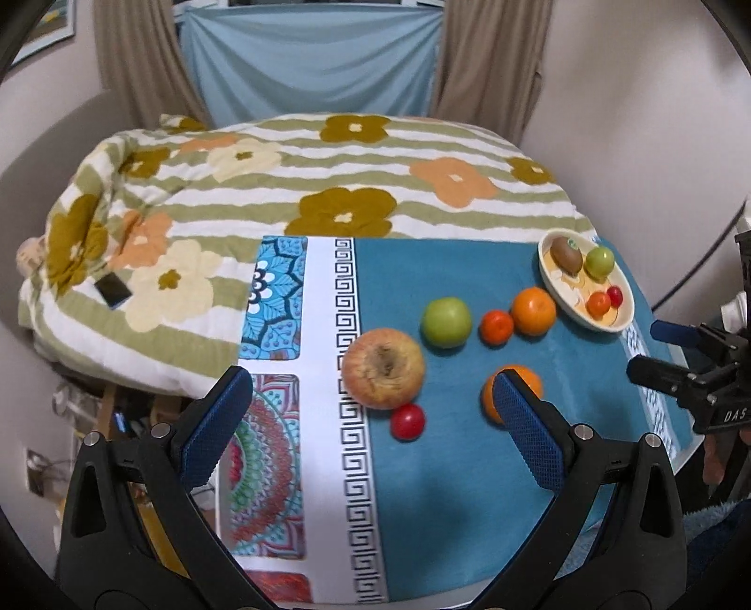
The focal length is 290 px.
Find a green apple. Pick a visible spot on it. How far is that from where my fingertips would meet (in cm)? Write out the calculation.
Where the fingertips would meet: at (372, 363), depth ≈ 13.1 cm
Green apple: at (445, 323), depth ≈ 27.0 cm
Ahead = object depth - fingertip depth = 27.0 - 13.1 = 13.9 cm
Right of the fingertips ≈ 6.9 cm
Down from the fingertips ≈ -0.1 cm
Total distance = √(ahead² + right² + down²) = √(13.9² + 6.9² + (-0.1)²) = 15.5 cm
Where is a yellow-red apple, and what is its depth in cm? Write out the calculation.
Pixel: (383, 368)
Edges: (341, 367), (425, 370)
Size in the image = √((425 - 341)² + (370 - 367)²) = 84 px
Physical size ≈ 7.0 cm
Distance from the camera = focal length · physical size / size in the image = 290 · 7.0 / 84 = 24.2 cm
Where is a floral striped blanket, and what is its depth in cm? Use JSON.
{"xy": [301, 187], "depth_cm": 77.6}
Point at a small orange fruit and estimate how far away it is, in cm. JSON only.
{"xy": [496, 325], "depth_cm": 28.7}
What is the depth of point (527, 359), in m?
0.296
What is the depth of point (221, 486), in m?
0.172
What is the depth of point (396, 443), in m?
0.236
